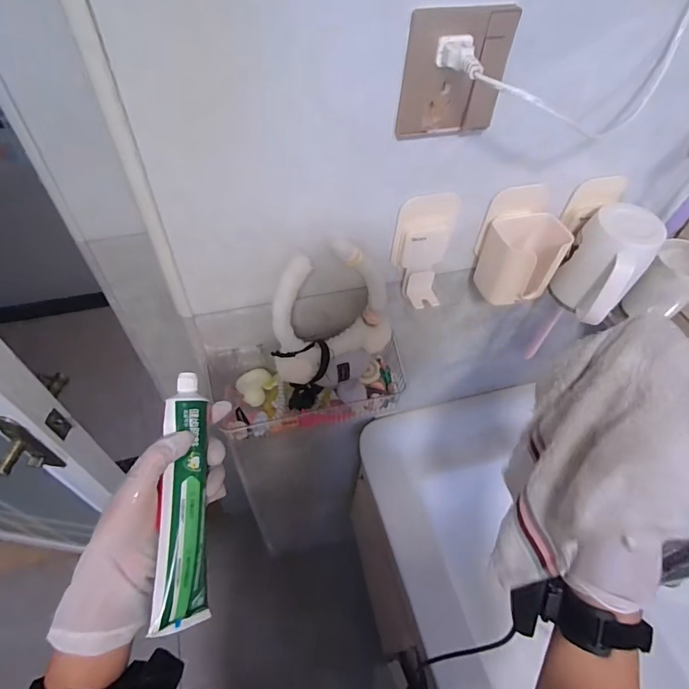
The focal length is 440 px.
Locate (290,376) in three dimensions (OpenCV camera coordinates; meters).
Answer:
(-0.065, 0.039, 0.521)

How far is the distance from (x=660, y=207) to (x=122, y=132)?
23.78 inches

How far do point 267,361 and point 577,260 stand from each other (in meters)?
0.395

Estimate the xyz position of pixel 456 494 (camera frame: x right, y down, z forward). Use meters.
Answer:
(0.185, 0.250, 0.731)

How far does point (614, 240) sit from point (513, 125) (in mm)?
166

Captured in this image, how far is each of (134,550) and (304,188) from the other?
34.4cm

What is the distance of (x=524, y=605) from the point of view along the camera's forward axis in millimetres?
394

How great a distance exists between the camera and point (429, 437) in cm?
78.1

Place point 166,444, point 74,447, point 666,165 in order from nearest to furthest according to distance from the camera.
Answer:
point 166,444 → point 666,165 → point 74,447

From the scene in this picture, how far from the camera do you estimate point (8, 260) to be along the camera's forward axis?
1811mm

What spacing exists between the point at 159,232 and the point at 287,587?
1.492 m

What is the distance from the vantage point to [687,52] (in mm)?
409

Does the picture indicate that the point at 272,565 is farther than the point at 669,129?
Yes

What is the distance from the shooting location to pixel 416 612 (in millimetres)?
624

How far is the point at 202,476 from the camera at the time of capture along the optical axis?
0.364 metres

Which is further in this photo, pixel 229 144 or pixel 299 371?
pixel 299 371

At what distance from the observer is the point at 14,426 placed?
22.54 inches

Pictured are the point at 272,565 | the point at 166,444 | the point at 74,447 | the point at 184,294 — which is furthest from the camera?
the point at 272,565

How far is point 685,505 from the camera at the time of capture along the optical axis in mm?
288

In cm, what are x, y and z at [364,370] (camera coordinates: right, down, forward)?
(2.5, 3.5, 57.1)

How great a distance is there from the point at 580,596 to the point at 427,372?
406mm

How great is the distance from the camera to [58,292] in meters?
2.051

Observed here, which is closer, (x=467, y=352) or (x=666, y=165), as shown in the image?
(x=666, y=165)
